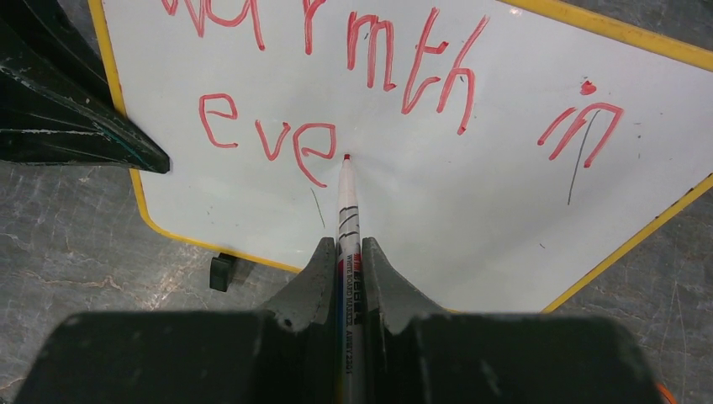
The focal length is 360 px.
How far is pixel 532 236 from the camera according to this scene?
0.213m

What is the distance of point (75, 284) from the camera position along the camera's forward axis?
0.277 metres

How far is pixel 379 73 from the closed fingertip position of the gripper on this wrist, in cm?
7.7

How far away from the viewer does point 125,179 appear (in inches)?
11.25

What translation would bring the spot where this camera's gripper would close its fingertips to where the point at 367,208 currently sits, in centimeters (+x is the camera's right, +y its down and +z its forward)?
(0.9, -1.4, 6.9)

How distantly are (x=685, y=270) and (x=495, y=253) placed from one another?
22.7 centimetres

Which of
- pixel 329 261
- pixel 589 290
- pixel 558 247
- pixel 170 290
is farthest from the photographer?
pixel 589 290

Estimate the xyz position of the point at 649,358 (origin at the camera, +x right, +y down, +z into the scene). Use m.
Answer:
(0.254, 0.134, 0.310)

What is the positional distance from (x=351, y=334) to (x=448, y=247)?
0.497 ft

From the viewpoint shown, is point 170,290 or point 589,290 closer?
point 170,290

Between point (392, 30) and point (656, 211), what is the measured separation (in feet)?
0.542

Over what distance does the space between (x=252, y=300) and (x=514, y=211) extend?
20.3 centimetres

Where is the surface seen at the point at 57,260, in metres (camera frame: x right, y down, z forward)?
(-0.229, 0.044, 0.277)

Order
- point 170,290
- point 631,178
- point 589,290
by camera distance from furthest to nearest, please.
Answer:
point 589,290
point 170,290
point 631,178

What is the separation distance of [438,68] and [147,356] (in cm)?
15.4

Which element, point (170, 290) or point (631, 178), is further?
point (170, 290)

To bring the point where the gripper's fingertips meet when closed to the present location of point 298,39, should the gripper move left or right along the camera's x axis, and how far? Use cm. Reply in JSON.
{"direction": "left", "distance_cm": 2.3}

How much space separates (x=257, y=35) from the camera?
159 mm

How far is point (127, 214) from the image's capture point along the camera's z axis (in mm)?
284

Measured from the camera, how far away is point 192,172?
0.220m

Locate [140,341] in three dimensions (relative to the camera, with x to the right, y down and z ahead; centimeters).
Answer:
(-1.9, 1.2, 3.1)

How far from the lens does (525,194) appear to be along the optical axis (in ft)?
0.636

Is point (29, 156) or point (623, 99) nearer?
point (623, 99)

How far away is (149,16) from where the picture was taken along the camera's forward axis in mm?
159

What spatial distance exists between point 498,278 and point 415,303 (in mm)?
184

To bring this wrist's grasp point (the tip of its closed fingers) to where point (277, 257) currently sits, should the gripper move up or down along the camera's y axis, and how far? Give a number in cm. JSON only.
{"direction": "down", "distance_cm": 2.3}

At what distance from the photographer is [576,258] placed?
219mm
